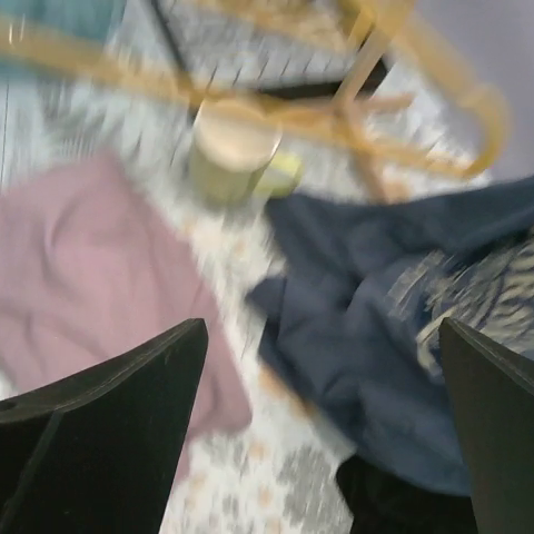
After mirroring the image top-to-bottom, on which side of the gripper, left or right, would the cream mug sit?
left
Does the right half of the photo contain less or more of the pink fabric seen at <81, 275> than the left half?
less
